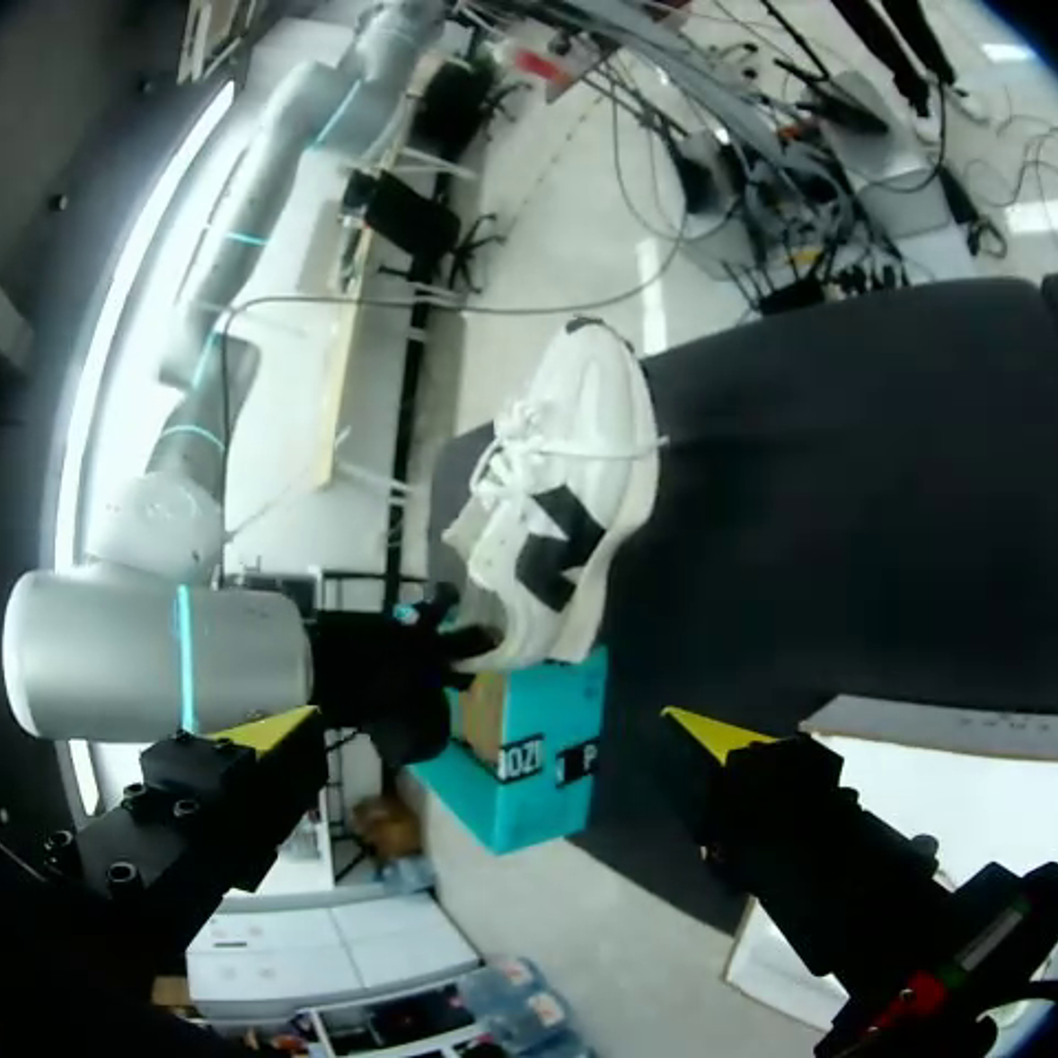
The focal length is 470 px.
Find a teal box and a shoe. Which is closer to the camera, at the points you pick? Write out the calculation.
Teal box: at (525, 803), depth ≈ 52.3 cm
Shoe: at (565, 483), depth ≈ 30.9 cm
Compare the depths: 30.9 < 52.3
Closer to the camera: shoe
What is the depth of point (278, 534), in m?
2.93
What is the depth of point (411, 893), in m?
2.73
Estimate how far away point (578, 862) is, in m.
1.62
